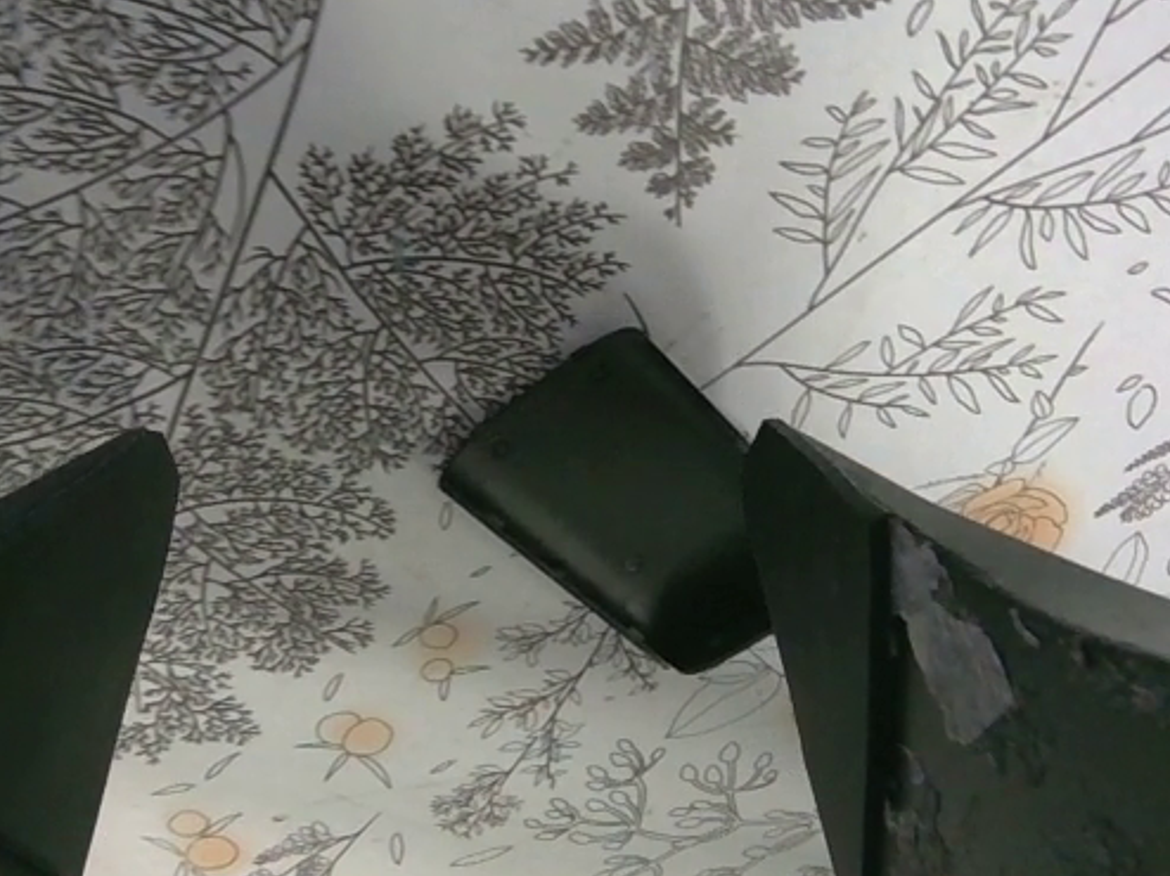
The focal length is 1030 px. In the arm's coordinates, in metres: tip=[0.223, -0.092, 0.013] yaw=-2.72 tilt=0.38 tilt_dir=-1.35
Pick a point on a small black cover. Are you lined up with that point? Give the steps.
Small black cover: at (598, 469)
Where the gripper would land: (453, 404)
Offset right in the image ≈ 0.022 m
Offset up in the image ≈ -0.011 m
Image right, in the arm's axes = (cos(yaw), sin(yaw)) = (cos(-2.72), sin(-2.72)) = (-0.912, -0.409)
Image up, in the arm's axes = (-sin(yaw), cos(yaw)) = (0.409, -0.912)
Move = offset right × image right + offset up × image up = 0.022 × (-0.912, -0.409) + (-0.011) × (0.409, -0.912) = (-0.025, 0.001) m
Goal = tip + move = (0.223, -0.092) + (-0.025, 0.001) = (0.198, -0.091) m
Length of the move = √((-0.025)² + 0.001²) = 0.025 m
Lined up (within 0.02 m)? 0.025 ≥ 0.02, so no
